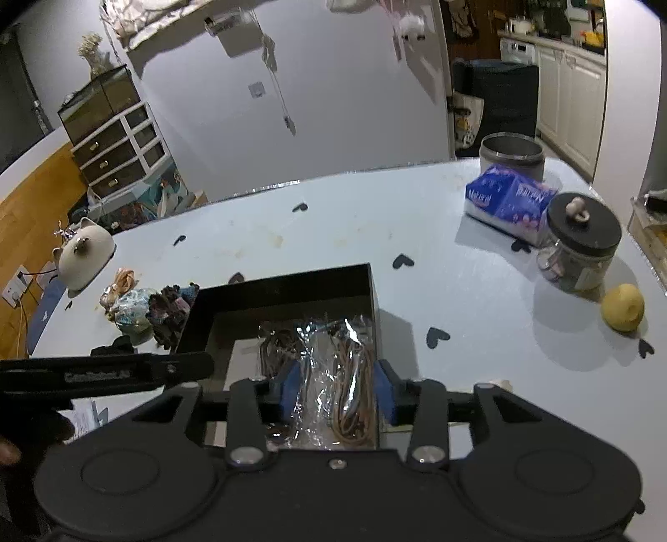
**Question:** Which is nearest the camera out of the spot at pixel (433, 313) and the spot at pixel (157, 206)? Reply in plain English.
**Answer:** the spot at pixel (433, 313)

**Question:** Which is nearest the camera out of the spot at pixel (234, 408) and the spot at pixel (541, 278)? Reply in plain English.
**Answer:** the spot at pixel (234, 408)

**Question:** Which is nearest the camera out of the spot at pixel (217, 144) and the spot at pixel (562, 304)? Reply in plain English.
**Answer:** the spot at pixel (562, 304)

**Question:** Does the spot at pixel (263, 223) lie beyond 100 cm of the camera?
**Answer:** No

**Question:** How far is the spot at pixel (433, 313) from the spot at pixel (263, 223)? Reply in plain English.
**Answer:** I get 33.3 cm.

